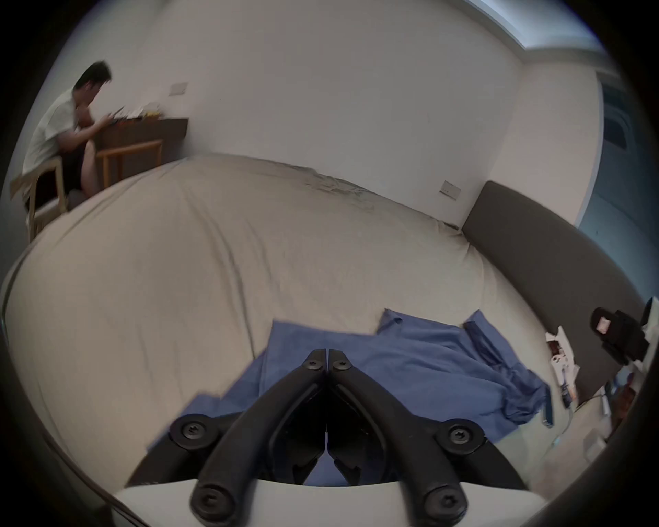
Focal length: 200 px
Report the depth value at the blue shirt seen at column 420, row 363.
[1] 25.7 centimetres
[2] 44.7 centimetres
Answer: 1
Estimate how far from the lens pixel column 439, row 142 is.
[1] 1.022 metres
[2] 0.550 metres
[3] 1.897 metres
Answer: 1
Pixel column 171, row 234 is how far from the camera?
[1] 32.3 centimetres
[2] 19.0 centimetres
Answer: 1
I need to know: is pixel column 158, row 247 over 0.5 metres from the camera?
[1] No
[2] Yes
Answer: 1
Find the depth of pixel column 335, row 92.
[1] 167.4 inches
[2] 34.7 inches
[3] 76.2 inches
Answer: 2
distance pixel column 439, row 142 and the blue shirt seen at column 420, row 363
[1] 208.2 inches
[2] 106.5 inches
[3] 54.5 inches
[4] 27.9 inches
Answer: 3
